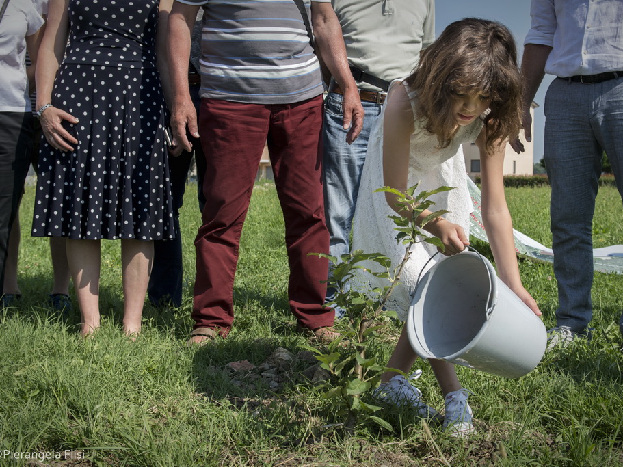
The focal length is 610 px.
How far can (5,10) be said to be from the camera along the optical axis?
9.36 feet

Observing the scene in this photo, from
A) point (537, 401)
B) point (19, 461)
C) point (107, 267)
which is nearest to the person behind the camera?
point (19, 461)

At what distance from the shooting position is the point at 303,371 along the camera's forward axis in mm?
2472

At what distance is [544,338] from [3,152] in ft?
8.18

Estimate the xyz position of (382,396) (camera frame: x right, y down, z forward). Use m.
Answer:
(0.24, 0.56, 2.10)

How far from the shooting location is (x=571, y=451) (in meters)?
1.91

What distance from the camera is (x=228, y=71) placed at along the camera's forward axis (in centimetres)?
277

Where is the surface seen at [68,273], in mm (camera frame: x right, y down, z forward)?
(-1405, 233, 3526)

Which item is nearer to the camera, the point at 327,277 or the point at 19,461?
the point at 19,461

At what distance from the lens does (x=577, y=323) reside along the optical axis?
3041 millimetres

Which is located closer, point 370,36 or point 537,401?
point 537,401

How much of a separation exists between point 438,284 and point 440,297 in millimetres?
51

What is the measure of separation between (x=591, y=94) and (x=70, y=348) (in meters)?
2.62

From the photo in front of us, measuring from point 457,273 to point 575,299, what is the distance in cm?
133

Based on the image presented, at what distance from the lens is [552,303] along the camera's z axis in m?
3.76

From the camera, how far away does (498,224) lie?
2328 millimetres

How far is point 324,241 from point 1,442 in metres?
1.61

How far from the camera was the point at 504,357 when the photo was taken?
1.73 m

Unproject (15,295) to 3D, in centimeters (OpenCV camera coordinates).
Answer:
(-174, 36, 358)

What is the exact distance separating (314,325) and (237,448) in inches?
42.3

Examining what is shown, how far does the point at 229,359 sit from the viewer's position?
8.66 feet

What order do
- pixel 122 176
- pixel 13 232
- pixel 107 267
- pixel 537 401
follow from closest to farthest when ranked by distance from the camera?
pixel 537 401 → pixel 122 176 → pixel 13 232 → pixel 107 267

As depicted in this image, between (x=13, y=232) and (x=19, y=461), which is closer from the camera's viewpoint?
(x=19, y=461)
